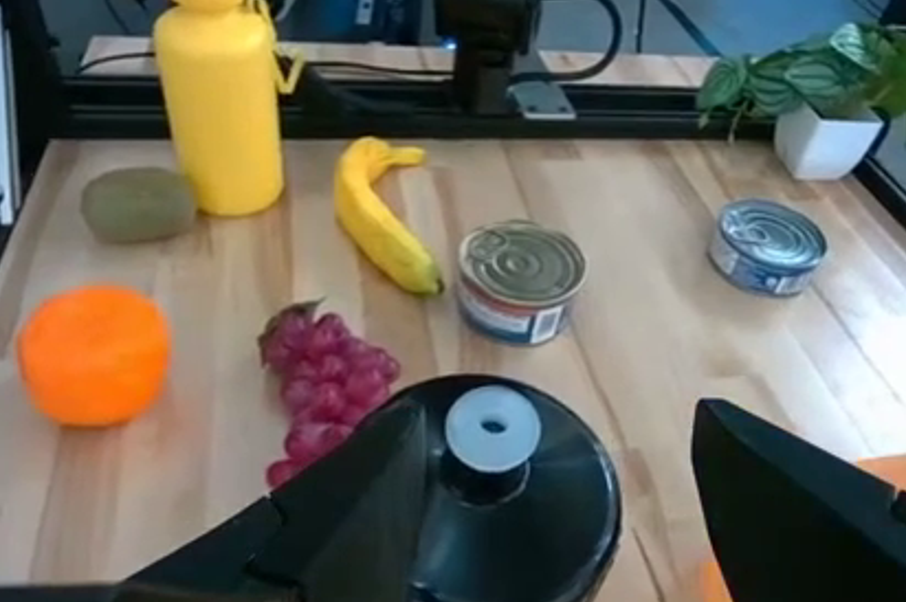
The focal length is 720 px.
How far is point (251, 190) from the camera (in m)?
0.522
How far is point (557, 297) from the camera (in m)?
0.455
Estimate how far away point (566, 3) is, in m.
3.226
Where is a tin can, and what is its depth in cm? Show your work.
Pixel: (522, 260)
Endpoints: (460, 261), (569, 301)
Span in the image = sqrt((569 - 460)**2 + (301 - 261)**2) = 116 px
True span ~ 7.6 cm
Depth = focal length * true span / span in the image = 720 * 7.6 / 116 = 47.2 cm
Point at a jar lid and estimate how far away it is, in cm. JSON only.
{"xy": [522, 524], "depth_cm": 14.8}
